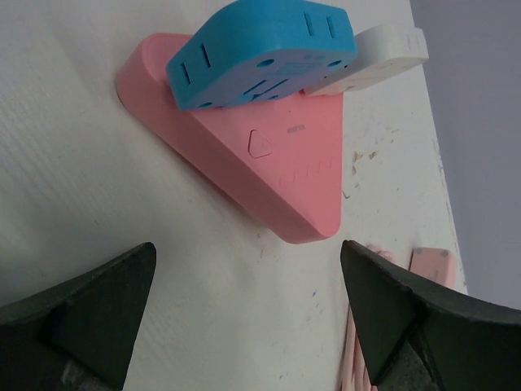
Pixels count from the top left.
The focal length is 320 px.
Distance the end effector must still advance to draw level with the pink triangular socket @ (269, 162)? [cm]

3.6 centimeters

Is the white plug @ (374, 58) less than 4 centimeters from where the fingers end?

No

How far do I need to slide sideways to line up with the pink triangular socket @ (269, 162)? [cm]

Right by 1.0 centimeters

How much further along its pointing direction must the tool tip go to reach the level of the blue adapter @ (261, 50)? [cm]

1.0 centimeters

